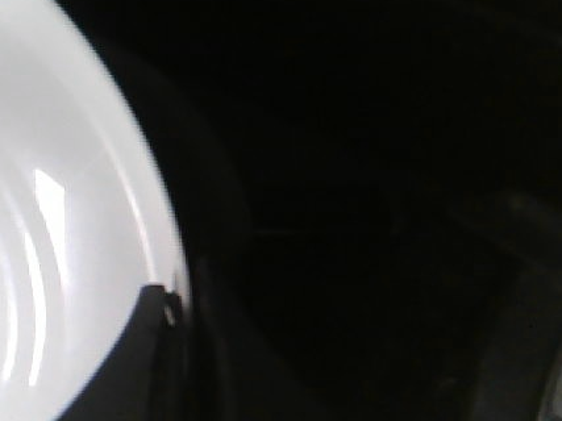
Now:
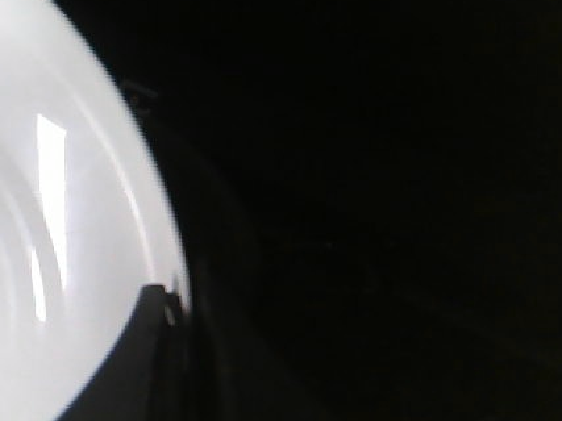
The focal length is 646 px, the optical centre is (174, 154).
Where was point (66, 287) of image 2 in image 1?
moved
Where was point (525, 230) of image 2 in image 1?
out of view
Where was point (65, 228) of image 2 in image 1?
moved
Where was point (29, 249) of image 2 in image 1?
moved
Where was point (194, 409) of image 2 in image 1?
on the gripper
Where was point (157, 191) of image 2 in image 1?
moved
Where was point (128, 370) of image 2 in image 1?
on the gripper
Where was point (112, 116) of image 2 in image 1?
moved
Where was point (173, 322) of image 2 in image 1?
on the gripper
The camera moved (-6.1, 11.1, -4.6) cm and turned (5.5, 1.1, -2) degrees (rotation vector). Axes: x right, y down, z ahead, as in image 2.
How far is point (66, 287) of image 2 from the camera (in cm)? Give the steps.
In image 1: it moved, so can't triangulate
Estimated depth: about 13.3 cm
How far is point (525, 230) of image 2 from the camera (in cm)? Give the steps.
In image 1: out of view, so can't triangulate
Estimated depth: about 17.7 cm
